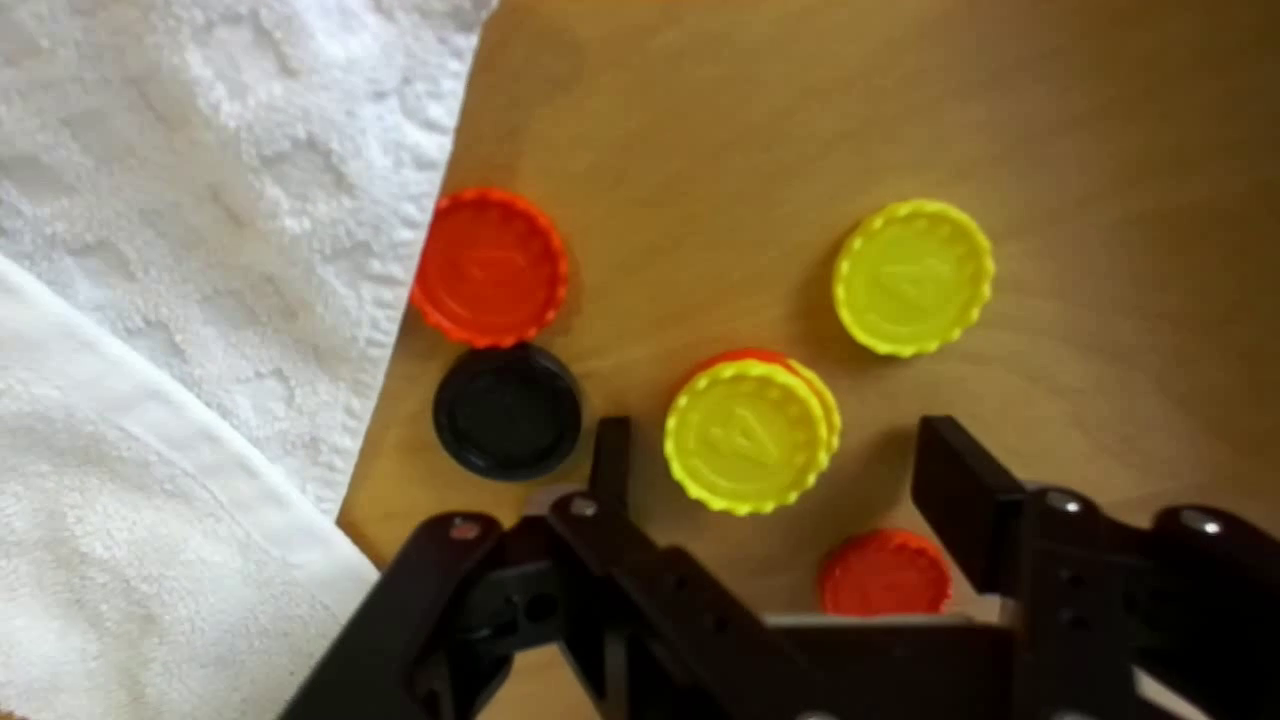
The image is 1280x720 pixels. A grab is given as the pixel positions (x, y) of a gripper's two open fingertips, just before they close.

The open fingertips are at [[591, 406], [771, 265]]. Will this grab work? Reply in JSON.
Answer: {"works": false, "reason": "slips"}

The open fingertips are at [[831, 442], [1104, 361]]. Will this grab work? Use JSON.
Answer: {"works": false, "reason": "finger_hits_object"}

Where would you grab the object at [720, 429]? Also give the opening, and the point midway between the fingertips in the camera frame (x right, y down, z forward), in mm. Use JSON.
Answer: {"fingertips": [[614, 450], [879, 368]], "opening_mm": 59, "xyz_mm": [21, 10, 158]}

